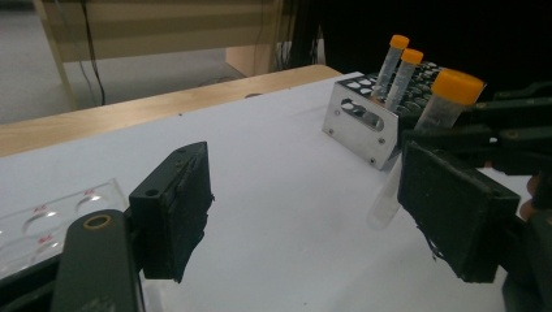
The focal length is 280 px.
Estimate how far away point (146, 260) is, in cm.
7.2
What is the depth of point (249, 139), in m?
0.361
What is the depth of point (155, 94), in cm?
177.4
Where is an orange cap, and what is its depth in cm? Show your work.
Location: (457, 86)
Endpoints: (436, 78), (478, 95)
Apparent size = √((478 − 436)² + (95 − 78)²) = 45 px
True size ≈ 2.1 cm
Distance = focal length × true size ÷ apparent size = 280 × 2.1 ÷ 45 = 13.1 cm
